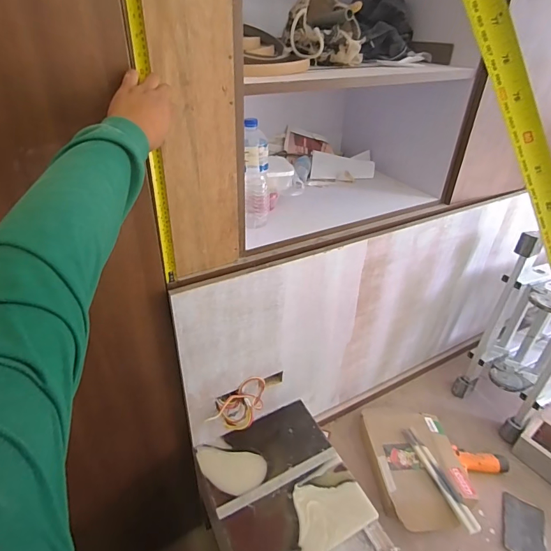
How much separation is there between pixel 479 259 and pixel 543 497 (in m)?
0.71

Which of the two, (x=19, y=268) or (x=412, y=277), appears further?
(x=412, y=277)

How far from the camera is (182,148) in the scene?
648 mm

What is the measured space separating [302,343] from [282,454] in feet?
1.01

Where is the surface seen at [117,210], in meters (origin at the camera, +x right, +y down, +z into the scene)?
(-0.180, -0.075, 0.407)

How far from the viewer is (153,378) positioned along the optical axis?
88.8 cm

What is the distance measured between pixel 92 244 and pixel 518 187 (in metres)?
1.34

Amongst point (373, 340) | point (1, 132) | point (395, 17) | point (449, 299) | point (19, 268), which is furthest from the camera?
point (449, 299)

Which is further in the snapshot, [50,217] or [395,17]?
[395,17]

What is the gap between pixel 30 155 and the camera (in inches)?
20.99

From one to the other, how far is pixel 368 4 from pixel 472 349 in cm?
118.9

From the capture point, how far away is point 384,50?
100.1cm

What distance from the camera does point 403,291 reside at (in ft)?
3.90

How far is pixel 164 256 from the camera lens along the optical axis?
741mm

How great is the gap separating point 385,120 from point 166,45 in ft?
2.79

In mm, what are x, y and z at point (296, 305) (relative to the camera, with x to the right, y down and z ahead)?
(51, 74, 959)

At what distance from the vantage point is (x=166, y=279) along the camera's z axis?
767mm

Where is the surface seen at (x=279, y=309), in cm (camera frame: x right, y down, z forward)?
(0.9, 8.2, 93.9)

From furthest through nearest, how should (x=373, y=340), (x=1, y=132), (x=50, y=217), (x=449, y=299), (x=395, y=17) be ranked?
(x=449, y=299) > (x=373, y=340) > (x=395, y=17) > (x=1, y=132) > (x=50, y=217)

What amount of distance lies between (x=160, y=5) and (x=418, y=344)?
1306 mm

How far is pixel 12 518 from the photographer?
0.652 ft

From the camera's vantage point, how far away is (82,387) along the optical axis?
0.78 m

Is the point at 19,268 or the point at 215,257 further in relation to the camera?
the point at 215,257
